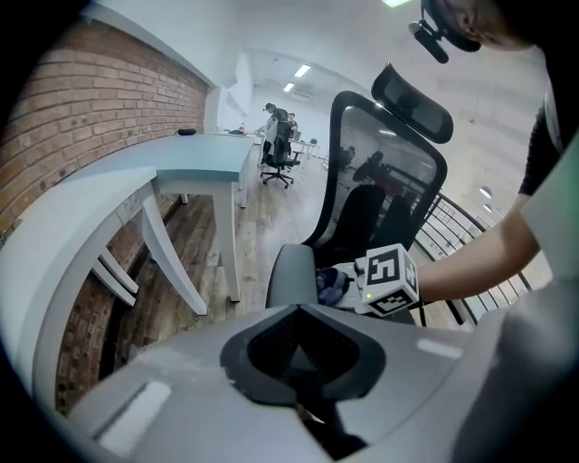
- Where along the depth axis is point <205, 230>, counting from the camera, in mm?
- About 1106 millimeters.
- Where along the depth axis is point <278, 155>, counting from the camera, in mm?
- About 1919 millimeters.
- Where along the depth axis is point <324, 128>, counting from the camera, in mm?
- About 4200 millimeters.
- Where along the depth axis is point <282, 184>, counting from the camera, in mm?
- About 2388 millimeters.
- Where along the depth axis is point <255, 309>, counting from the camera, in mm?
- About 748 millimeters.
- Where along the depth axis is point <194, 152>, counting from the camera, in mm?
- About 359 millimeters.
